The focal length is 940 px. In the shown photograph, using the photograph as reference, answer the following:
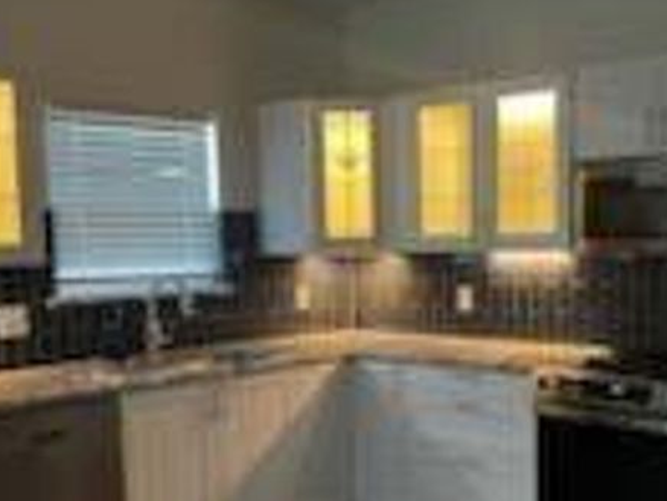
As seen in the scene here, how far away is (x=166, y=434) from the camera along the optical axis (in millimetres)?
3917

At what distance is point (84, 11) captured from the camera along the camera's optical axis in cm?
439

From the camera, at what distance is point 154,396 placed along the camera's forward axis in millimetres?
3880

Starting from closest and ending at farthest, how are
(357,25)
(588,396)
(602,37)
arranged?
1. (588,396)
2. (602,37)
3. (357,25)

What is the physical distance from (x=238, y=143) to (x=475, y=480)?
214 centimetres

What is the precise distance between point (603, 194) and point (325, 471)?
1.88 meters

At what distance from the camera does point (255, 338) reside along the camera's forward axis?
496 centimetres

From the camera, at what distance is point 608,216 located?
3918 millimetres

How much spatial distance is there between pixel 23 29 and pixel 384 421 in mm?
2365

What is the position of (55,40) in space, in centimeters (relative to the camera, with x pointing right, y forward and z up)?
(-121, 430, 91)

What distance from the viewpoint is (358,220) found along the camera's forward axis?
16.1 feet

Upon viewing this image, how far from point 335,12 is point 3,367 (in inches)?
106

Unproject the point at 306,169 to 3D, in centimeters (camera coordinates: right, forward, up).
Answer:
(-13, 479, 40)

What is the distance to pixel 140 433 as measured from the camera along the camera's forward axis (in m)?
3.84

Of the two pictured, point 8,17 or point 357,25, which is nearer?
point 8,17

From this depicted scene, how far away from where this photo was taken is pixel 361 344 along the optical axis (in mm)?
4885

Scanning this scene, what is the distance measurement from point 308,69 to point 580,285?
2.00m

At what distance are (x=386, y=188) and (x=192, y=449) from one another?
168 centimetres

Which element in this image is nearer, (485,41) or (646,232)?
(646,232)

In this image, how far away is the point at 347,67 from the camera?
5490 mm

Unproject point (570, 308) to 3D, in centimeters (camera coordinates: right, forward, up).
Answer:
(114, 443, -28)

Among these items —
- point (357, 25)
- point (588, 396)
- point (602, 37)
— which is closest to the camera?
point (588, 396)

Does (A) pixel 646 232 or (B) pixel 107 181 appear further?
(B) pixel 107 181
